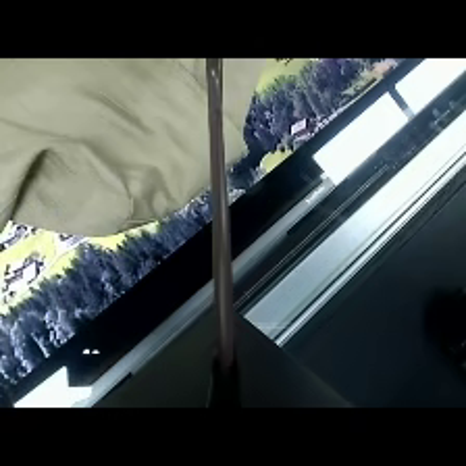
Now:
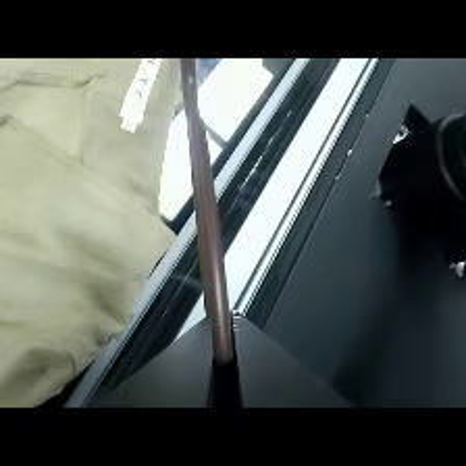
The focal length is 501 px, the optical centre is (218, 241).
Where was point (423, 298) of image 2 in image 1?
out of view
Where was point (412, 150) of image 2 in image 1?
out of view
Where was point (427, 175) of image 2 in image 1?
out of view
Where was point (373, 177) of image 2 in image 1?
out of view
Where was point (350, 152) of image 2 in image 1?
out of view
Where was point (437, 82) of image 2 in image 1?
out of view
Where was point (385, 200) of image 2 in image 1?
out of view
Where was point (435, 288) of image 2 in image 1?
out of view
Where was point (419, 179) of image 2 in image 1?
out of view
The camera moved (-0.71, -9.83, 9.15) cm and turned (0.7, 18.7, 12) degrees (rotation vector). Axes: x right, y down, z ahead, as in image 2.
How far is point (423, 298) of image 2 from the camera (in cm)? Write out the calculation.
Match in image 1: out of view, so can't triangulate
Depth: about 43.2 cm
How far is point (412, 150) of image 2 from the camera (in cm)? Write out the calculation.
Match in image 1: out of view, so can't triangulate
Depth: about 42.2 cm
